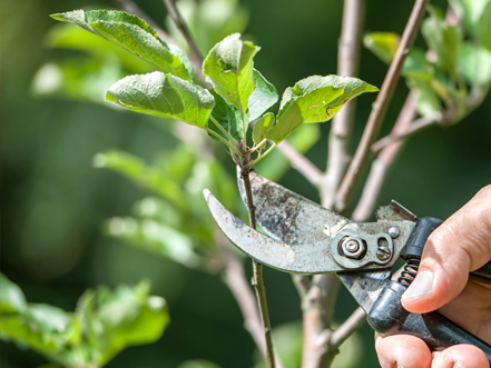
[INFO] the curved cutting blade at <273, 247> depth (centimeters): 39.3
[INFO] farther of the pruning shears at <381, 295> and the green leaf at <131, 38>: pruning shears
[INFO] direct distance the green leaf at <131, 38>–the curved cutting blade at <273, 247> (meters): 0.114
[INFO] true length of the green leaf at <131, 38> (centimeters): 5.8
